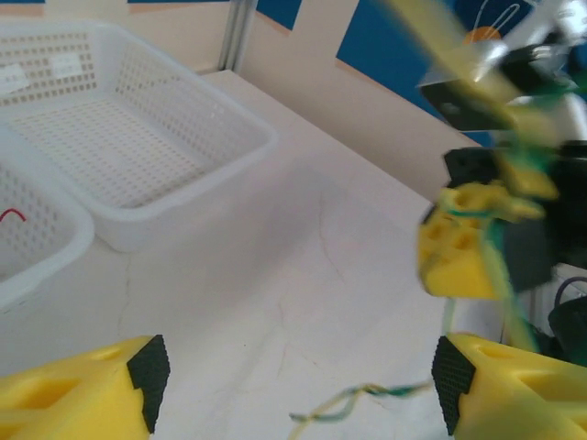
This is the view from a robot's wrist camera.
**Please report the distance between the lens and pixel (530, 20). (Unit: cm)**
Maybe 16.4 cm.

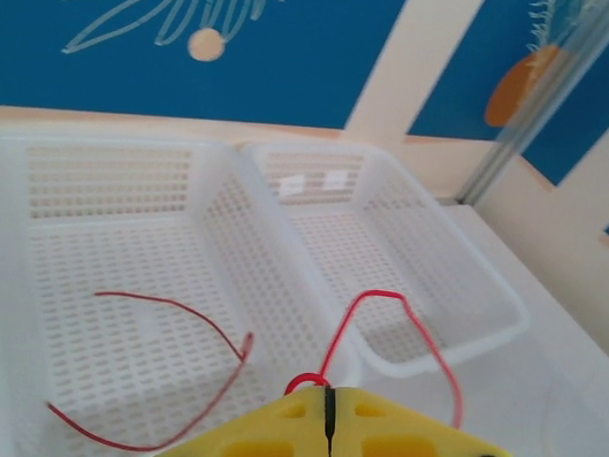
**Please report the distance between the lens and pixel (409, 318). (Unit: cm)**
Maybe 59.0 cm.

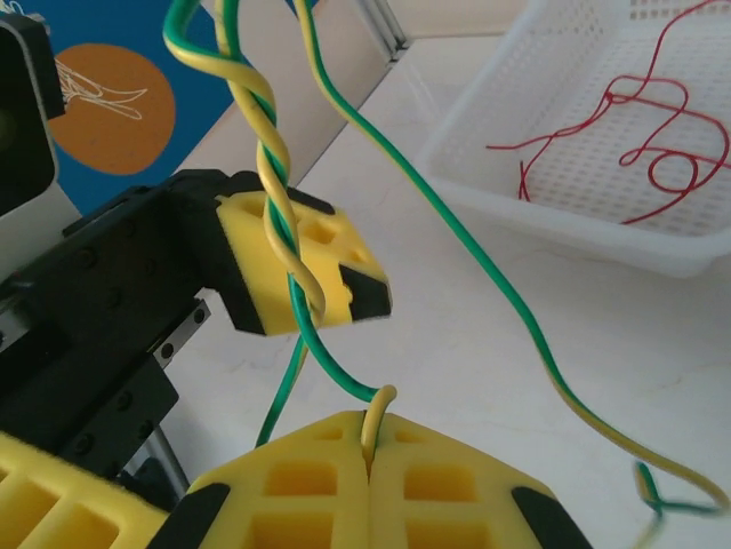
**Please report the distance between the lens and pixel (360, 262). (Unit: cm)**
Maybe 14.0 cm.

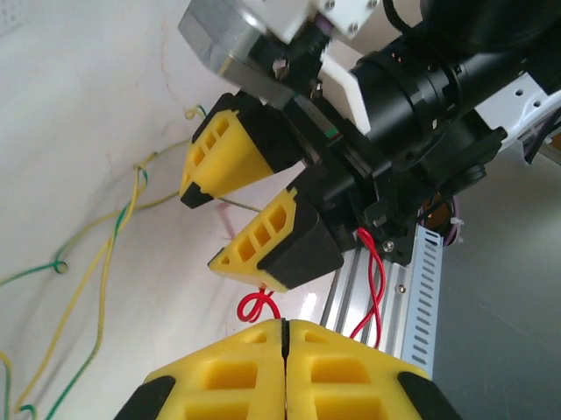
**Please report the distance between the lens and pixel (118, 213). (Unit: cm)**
Maybe 31.9 cm.

